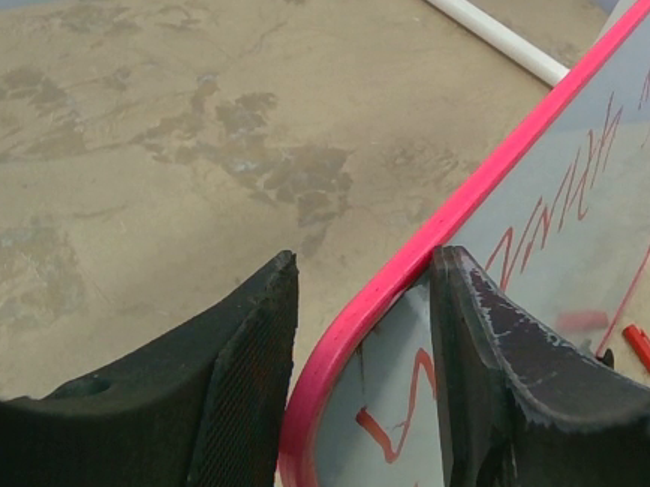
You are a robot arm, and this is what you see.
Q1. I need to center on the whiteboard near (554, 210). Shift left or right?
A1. right

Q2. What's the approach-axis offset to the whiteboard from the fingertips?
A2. roughly 6cm

